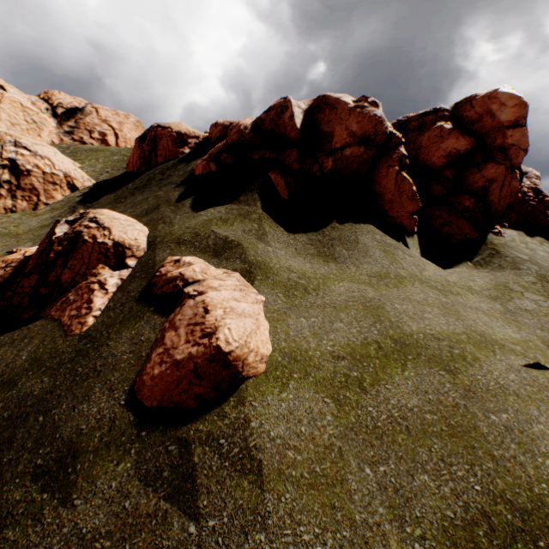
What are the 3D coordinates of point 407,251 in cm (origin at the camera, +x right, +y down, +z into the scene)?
(585, -100, 1203)

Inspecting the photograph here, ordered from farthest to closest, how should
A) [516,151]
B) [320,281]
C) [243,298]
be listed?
[516,151], [320,281], [243,298]

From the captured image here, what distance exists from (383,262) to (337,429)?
23.5 feet

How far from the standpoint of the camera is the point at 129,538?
400 cm

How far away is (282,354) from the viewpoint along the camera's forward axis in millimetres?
6082

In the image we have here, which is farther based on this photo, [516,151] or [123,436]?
[516,151]

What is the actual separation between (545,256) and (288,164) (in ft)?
49.2

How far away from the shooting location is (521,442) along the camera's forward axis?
5375 millimetres

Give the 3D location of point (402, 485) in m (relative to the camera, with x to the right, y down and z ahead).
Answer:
(2.24, 3.67, 4.79)

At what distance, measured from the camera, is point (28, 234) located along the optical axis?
15.5 metres

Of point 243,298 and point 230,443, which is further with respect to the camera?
point 243,298

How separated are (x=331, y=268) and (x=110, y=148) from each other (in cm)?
4125

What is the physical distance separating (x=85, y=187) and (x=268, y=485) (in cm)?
2495

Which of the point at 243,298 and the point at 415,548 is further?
the point at 243,298

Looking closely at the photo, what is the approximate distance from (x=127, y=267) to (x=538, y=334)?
1437 cm

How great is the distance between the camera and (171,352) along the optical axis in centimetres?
588

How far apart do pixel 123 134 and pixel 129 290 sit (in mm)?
51291

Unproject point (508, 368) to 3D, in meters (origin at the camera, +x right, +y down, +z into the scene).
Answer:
(5.91, 2.38, 6.95)

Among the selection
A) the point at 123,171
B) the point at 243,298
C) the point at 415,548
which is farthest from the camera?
the point at 123,171

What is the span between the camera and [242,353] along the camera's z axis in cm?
540

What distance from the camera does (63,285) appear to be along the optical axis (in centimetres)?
927

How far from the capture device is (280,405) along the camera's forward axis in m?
5.23

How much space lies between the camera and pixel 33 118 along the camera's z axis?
39875 millimetres
